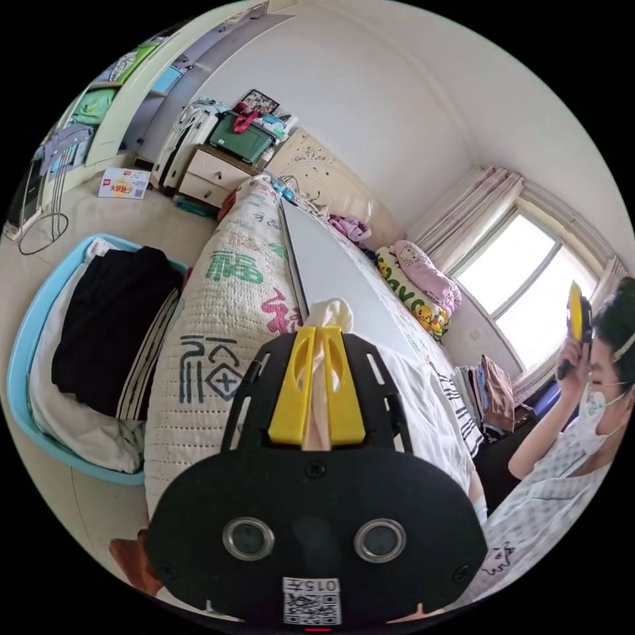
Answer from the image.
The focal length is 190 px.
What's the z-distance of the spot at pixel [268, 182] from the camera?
About 1270 millimeters

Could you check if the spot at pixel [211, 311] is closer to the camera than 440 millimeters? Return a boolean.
True

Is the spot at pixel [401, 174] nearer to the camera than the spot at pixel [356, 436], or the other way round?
The spot at pixel [356, 436]

